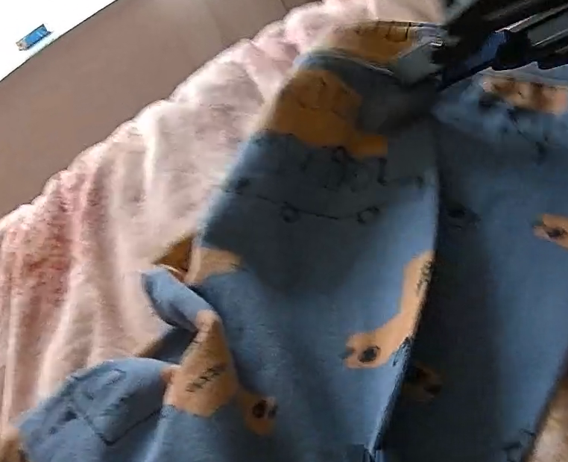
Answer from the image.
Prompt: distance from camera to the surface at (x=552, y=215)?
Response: Looks like 0.211 m.

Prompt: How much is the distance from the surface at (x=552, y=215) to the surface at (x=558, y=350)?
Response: About 0.068 m.

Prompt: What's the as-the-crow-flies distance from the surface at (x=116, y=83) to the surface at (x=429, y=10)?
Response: Looks like 1.319 m.

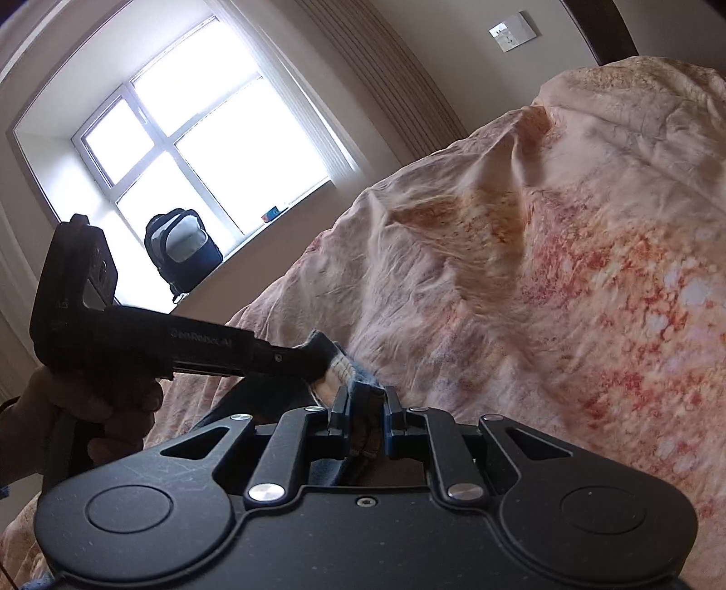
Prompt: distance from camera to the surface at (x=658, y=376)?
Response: Looks like 0.084 m.

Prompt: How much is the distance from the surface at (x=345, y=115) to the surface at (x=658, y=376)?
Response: About 1.392 m.

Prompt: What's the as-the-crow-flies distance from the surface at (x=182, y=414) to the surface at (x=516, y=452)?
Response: Looks like 0.311 m.

